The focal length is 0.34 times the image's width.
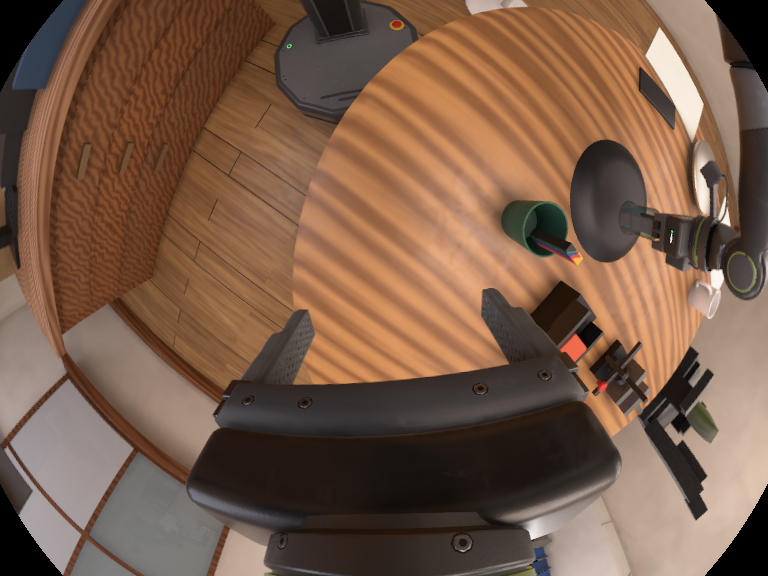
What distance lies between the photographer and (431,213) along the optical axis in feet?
1.123

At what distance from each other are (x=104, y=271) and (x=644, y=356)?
6.947 ft

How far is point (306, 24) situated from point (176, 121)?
2.211ft

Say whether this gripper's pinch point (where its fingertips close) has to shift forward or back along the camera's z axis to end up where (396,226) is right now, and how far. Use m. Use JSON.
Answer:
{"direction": "forward", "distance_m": 0.188}

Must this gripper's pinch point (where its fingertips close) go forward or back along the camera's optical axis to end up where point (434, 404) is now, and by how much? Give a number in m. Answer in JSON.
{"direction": "back", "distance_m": 0.100}

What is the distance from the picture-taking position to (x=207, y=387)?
1.444 meters

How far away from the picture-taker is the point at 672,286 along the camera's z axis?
0.362m

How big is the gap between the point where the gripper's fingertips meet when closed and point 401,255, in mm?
214

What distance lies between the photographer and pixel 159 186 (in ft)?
2.830

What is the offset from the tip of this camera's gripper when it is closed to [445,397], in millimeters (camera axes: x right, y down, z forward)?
(9, 14, -98)

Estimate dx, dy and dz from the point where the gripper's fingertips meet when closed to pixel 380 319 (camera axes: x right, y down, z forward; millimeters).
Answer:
(-13, 34, 244)

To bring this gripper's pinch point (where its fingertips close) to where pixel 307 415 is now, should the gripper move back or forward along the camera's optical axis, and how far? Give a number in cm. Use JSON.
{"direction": "back", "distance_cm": 9.9}

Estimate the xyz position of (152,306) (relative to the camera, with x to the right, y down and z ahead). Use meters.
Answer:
(-1.606, 0.128, 1.295)

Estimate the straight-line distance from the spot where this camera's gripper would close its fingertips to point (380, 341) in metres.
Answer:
0.270

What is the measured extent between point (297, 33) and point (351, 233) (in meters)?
0.871

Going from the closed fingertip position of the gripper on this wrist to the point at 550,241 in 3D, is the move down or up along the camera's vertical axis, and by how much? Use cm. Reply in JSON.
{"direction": "up", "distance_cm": 6.5}

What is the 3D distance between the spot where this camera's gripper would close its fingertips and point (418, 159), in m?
0.244

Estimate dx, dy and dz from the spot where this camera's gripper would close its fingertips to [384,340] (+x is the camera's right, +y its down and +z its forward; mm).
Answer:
(-7, 70, 259)

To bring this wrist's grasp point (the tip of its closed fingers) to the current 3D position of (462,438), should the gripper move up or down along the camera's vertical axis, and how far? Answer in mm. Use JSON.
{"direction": "down", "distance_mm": 18}

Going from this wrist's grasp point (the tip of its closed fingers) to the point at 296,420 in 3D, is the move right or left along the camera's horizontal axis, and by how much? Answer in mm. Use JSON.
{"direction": "left", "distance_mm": 32}
